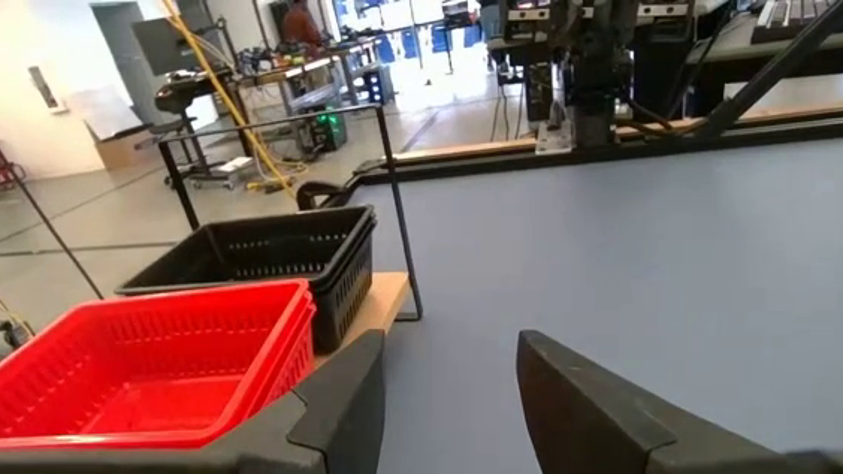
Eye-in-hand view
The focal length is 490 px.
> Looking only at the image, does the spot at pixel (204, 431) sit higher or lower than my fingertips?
lower
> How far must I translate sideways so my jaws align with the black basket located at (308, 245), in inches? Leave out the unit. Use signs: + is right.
-3.5
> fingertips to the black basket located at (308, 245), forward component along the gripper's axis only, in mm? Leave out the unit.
264
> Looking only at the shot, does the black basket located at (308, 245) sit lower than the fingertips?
no
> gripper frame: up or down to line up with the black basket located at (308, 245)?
down
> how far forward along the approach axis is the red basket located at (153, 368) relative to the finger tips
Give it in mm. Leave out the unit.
159
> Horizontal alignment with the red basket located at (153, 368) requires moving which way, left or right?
left
